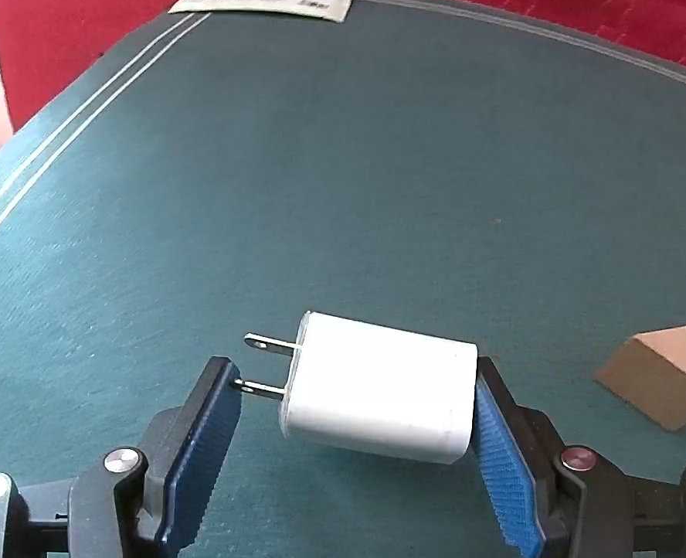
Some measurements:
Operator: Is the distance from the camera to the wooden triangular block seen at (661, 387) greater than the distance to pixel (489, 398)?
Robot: yes
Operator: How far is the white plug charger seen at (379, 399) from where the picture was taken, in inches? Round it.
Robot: about 4 in
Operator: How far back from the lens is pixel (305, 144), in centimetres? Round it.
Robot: about 22 cm
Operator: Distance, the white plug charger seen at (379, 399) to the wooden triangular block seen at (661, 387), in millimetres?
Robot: about 99 mm
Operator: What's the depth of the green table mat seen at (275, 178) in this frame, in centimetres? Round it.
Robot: about 20 cm
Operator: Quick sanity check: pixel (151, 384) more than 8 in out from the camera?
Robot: no
